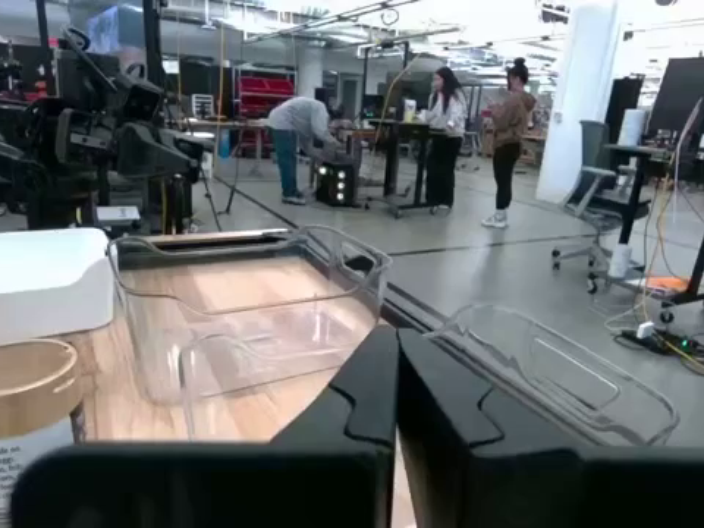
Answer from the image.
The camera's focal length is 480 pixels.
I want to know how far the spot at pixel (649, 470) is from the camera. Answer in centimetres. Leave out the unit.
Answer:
3.5
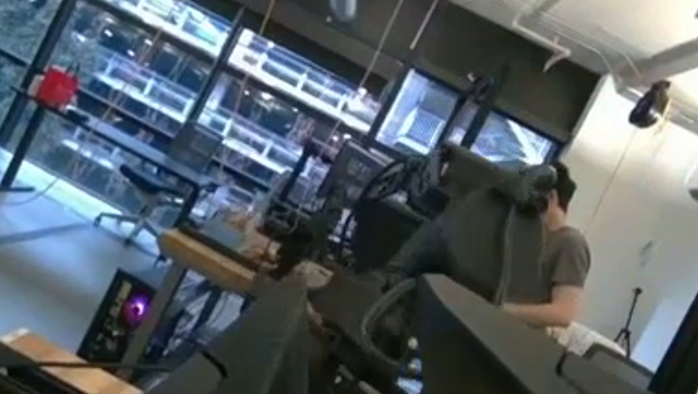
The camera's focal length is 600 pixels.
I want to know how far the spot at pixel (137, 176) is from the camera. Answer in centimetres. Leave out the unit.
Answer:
447.5
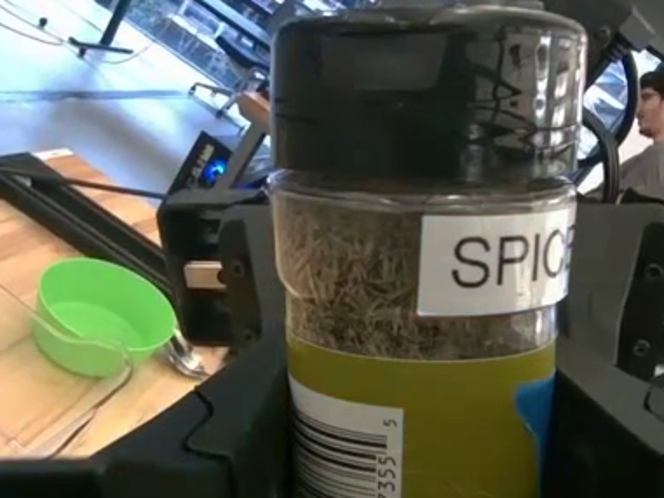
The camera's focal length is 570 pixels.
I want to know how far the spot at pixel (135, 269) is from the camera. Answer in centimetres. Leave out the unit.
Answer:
62.3
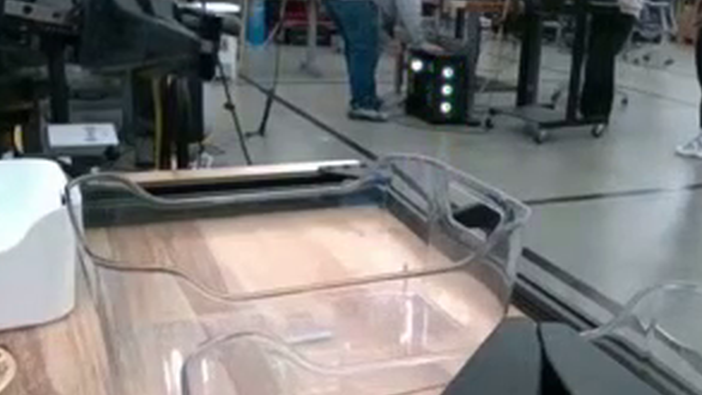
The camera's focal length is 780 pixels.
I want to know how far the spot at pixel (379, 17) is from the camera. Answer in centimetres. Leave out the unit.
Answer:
465.4
